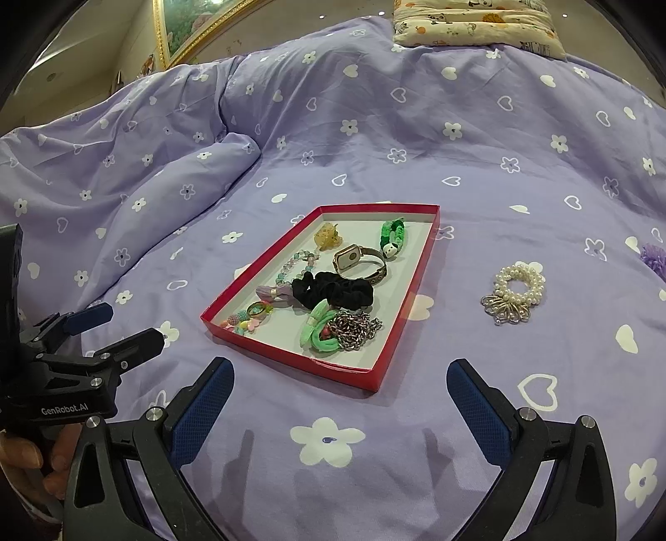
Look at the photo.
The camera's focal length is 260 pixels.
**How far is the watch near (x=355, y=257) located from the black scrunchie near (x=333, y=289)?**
79 mm.

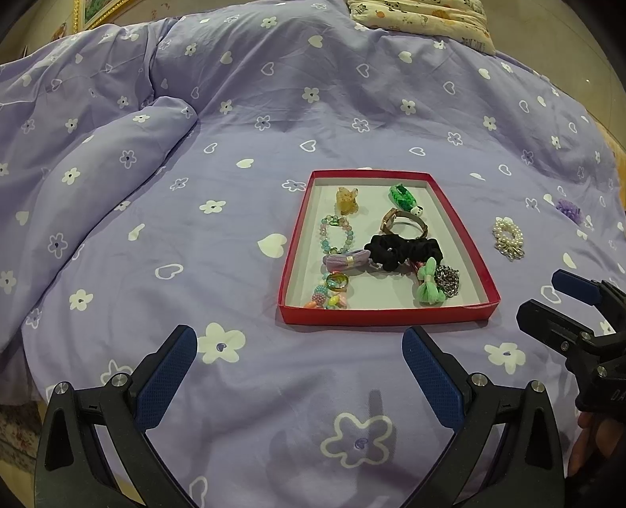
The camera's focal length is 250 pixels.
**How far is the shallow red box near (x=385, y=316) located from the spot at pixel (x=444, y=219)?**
207 mm.

